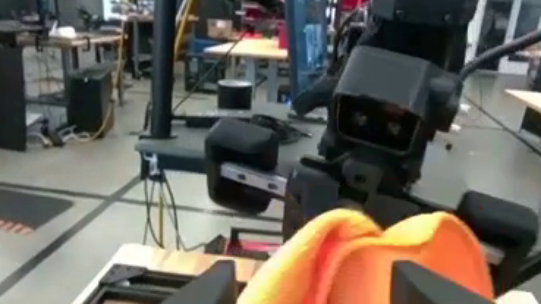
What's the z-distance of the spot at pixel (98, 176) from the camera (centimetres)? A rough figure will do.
347
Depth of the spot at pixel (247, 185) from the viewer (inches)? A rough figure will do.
12
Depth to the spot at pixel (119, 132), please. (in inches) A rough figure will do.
178
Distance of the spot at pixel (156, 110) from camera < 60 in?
yes
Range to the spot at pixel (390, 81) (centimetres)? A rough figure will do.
24
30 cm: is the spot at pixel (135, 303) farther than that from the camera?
yes
